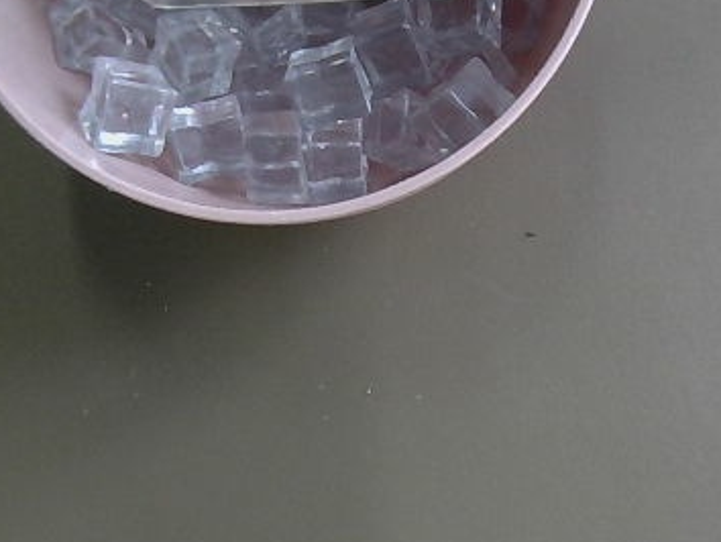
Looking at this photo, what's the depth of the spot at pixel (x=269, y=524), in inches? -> 13.8 in.
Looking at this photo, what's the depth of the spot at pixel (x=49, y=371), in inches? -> 14.6 in.
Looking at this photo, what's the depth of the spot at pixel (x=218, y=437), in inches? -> 14.1 in.
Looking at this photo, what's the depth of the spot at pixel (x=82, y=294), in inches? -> 14.7 in.
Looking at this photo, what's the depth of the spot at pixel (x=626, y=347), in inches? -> 13.4 in.
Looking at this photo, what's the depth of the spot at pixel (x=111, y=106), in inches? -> 12.1 in.
